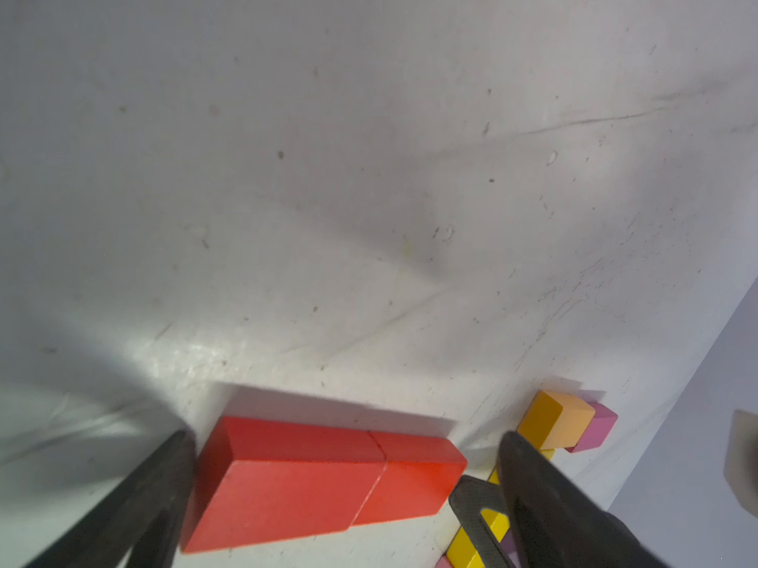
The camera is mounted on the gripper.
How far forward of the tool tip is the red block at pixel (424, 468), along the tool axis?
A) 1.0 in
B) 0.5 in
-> A)
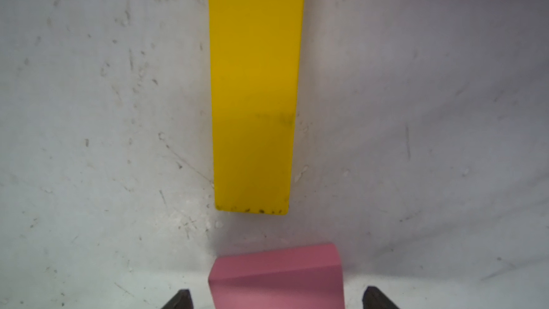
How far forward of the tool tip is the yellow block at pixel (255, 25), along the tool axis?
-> 0.7 in
